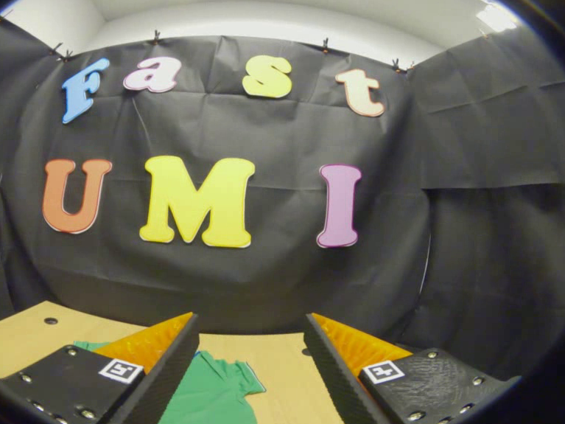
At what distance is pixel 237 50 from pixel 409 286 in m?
1.398

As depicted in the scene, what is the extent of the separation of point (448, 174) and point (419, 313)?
691mm

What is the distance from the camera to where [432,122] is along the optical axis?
0.898m

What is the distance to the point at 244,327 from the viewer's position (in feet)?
2.372

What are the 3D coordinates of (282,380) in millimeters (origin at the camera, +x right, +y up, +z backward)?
(19, -484, -455)

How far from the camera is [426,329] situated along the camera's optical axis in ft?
2.528

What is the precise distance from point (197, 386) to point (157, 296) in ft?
1.241

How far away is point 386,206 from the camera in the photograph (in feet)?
2.986

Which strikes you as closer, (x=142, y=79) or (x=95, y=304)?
(x=95, y=304)

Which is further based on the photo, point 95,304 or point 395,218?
point 395,218

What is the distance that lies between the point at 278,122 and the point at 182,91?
406mm

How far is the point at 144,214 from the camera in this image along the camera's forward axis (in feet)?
2.200

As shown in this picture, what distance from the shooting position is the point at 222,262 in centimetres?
71.1

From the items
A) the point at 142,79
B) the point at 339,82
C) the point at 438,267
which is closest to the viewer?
the point at 142,79

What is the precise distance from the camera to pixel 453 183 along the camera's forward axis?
80.0 centimetres

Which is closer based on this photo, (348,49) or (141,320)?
(141,320)

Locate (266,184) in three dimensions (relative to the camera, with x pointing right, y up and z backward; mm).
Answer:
(-53, 103, -783)

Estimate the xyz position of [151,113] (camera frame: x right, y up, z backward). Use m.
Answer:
(-0.472, 0.420, -0.705)

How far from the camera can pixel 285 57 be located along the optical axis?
0.868m

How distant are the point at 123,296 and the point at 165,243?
269 mm

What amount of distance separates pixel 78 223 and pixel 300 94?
3.400 ft

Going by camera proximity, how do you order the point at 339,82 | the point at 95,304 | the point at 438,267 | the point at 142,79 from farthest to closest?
the point at 339,82 → the point at 438,267 → the point at 142,79 → the point at 95,304

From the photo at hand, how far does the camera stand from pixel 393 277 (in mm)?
879
